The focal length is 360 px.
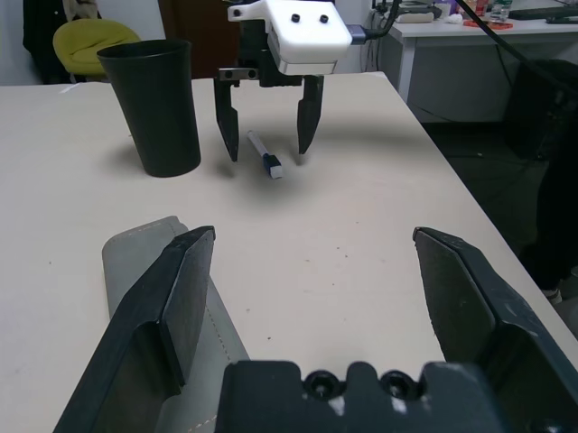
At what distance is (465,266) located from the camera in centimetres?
9.0

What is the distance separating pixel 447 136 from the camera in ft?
6.87

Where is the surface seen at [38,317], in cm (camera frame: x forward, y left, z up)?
(22.0, 15.7, -6.2)

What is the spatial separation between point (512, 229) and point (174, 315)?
159.1cm

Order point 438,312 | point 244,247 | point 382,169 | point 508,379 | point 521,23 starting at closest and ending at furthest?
point 508,379
point 438,312
point 244,247
point 382,169
point 521,23

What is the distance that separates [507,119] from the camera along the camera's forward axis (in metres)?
2.00

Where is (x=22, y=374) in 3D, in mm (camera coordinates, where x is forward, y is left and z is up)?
(189, 143, -84)

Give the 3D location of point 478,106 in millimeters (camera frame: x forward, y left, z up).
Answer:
(2015, -1083, 640)

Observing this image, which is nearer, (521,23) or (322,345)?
(322,345)

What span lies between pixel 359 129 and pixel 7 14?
6.783 feet

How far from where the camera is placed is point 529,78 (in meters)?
1.79

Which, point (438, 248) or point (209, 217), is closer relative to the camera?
point (438, 248)

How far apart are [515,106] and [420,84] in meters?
0.52

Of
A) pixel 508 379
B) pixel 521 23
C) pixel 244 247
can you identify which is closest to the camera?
pixel 508 379

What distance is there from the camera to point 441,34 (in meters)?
1.28

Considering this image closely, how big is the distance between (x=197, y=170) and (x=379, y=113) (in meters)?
0.27

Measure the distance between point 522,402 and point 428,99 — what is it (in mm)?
2207

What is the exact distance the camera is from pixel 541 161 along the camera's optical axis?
1.80 metres

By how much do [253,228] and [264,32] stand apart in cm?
15.4

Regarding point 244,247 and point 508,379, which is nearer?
point 508,379

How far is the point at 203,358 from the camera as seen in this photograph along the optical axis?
0.545ft

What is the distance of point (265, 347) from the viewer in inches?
7.72

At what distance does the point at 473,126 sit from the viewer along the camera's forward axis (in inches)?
81.98
